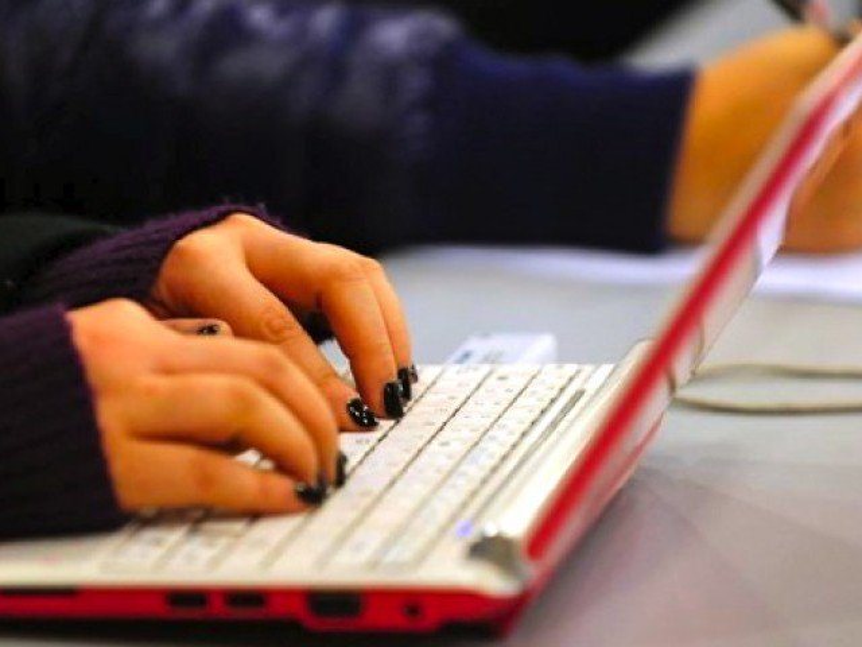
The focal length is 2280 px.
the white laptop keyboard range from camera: 82.2 cm
